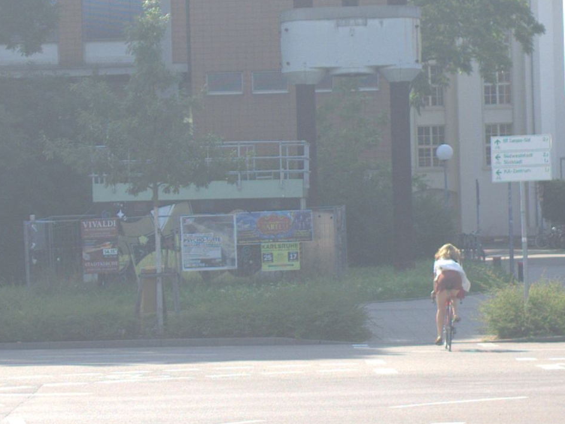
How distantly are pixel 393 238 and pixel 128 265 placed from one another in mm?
12152

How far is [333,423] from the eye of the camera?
15734 millimetres

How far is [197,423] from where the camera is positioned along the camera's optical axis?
53.1 feet

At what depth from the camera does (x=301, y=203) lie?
4604 cm

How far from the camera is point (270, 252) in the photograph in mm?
46004

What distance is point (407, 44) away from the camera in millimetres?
51859

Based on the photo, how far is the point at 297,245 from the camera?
45178 mm

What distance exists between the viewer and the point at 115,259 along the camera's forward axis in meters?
45.4

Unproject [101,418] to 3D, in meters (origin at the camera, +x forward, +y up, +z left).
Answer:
(17.16, -1.72, 1.52)

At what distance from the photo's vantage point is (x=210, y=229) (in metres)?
45.0

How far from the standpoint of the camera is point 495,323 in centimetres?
3677

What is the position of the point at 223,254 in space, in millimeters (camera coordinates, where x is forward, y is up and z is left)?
(44985, -935, 1300)

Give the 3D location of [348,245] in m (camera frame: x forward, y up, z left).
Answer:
(46.45, -0.76, -1.50)
